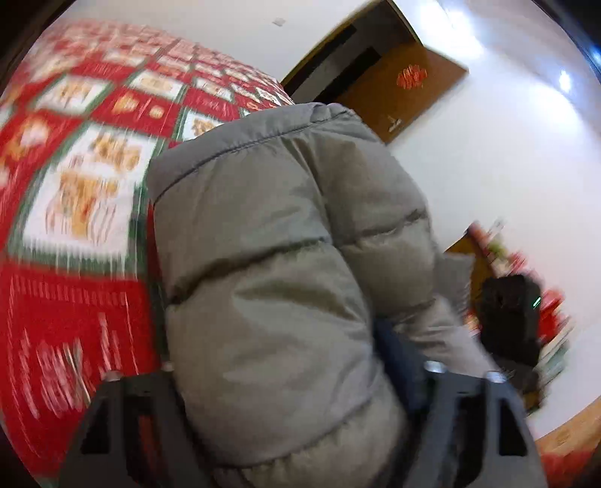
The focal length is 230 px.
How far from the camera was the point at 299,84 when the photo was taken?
2.926 meters

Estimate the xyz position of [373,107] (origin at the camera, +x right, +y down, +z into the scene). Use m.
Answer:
(0.687, -1.476, 1.835)

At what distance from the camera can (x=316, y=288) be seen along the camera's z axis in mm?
82

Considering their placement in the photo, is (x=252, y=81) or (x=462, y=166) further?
(x=462, y=166)

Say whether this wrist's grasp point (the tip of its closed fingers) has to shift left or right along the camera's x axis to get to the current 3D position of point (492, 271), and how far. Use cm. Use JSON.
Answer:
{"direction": "right", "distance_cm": 96.2}

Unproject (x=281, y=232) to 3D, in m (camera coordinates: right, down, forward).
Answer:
(-0.008, -0.010, 0.087)

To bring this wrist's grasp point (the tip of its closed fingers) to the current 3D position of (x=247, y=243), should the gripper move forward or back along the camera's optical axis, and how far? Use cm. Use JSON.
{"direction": "back", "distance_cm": 4.9}

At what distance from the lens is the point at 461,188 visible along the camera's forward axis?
1406 millimetres

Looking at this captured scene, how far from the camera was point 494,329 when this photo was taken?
171 millimetres

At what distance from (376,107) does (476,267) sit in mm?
1754

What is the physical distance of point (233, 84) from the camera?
40.5 centimetres

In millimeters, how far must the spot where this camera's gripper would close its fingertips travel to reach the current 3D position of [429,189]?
1876

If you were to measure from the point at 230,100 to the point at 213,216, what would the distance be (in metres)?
0.370

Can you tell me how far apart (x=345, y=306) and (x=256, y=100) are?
524mm

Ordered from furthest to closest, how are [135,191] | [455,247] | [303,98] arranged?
[303,98] → [455,247] → [135,191]

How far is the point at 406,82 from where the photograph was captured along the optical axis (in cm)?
155.5

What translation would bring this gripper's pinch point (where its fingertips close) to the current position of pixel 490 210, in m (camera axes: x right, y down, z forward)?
(1.360, -0.385, 1.112)

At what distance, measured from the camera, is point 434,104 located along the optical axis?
4.905 ft

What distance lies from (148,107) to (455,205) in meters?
1.856

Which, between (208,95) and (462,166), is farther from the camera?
(462,166)

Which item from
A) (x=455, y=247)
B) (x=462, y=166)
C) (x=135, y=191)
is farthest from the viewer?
(x=462, y=166)

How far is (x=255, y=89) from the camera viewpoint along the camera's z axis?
49.4 centimetres

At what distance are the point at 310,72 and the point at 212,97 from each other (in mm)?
3670

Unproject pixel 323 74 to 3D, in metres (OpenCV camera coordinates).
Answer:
(0.327, -2.998, 2.879)

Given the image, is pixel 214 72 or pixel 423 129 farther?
pixel 423 129

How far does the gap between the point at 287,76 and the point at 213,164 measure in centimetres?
220.3

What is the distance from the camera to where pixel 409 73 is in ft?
4.956
